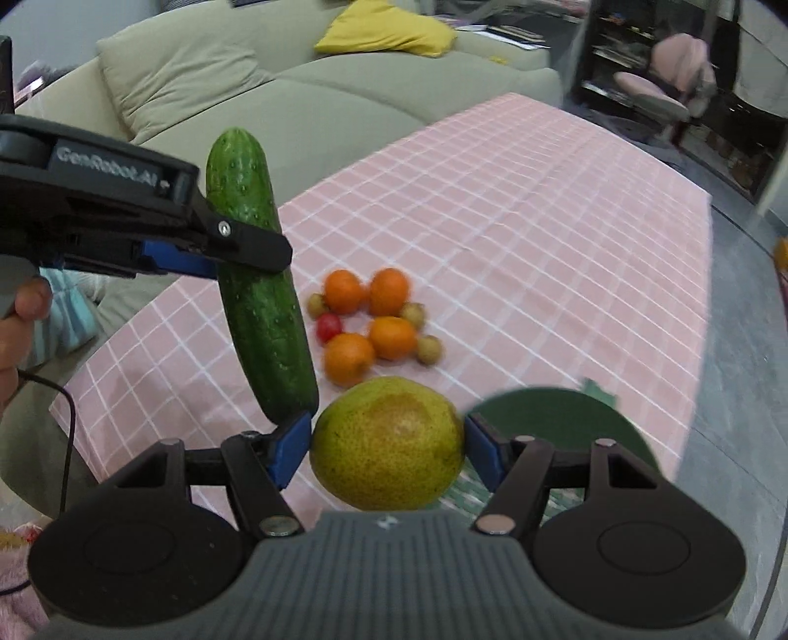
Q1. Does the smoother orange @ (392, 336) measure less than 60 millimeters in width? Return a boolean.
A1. True

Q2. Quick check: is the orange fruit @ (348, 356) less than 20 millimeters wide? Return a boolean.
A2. False

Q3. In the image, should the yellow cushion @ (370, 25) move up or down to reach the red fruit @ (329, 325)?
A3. Down.

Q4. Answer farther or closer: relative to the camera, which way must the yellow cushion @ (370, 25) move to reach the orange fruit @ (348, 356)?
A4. Closer.

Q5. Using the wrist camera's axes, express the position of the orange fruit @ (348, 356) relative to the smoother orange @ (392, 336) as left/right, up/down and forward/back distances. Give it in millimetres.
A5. Left 36 millimeters, down 16 millimeters, back 18 millimeters.

